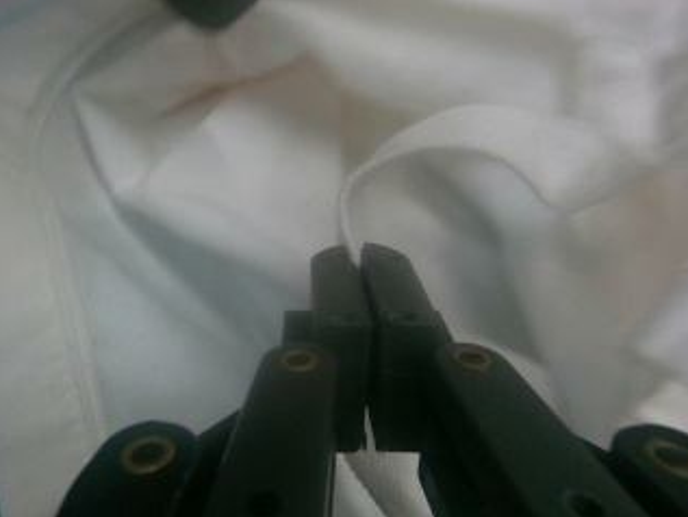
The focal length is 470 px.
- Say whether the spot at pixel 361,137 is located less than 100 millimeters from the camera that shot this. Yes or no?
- no
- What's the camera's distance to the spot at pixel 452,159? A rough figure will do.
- About 176 millimeters from the camera.
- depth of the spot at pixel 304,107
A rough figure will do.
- Its depth is about 184 millimeters.
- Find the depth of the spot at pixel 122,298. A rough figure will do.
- It's roughly 170 millimeters from the lens.
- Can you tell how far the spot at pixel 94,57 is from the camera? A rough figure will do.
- About 176 millimeters.
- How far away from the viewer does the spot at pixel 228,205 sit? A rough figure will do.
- I'd estimate 173 millimeters.
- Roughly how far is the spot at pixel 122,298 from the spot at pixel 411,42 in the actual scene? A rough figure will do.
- Just about 142 millimeters.
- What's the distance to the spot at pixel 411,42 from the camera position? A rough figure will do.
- Roughly 174 millimeters.
